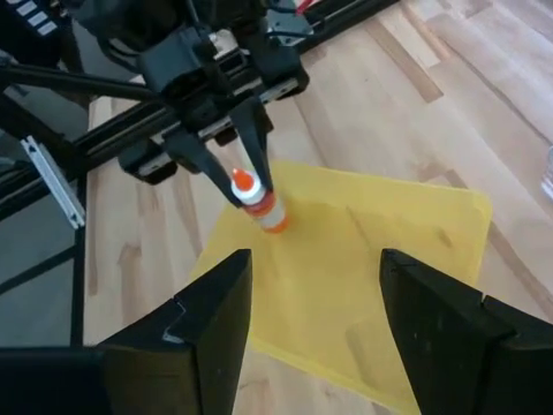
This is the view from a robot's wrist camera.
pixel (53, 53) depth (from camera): 1.547 m
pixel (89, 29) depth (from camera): 0.301 m
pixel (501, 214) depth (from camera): 0.356 m
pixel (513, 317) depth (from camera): 0.067 m
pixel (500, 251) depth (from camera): 0.342 m
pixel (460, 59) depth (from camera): 0.461 m
